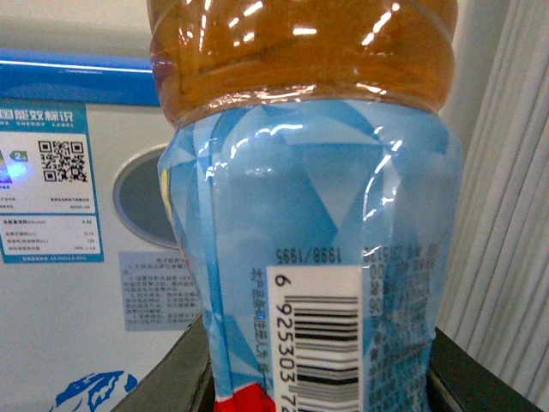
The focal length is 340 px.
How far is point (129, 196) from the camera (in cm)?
24.8
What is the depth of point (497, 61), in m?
0.567
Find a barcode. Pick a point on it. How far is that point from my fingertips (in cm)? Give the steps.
Where the fingertips would meet: at (301, 287), depth ≈ 10.0 cm
Barcode: at (317, 352), depth ≈ 6.1 cm
Forward = object depth − fingertip depth = 6.1 − 10.0 = -3.9 cm
Right of the fingertips ≈ 0.0 cm
Down from the fingertips ≈ 0.3 cm
Distance = √(forward² + right² + down²) = √((-3.9)² + 0.0² + 0.3²) = 3.9 cm
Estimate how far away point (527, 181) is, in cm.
52.2
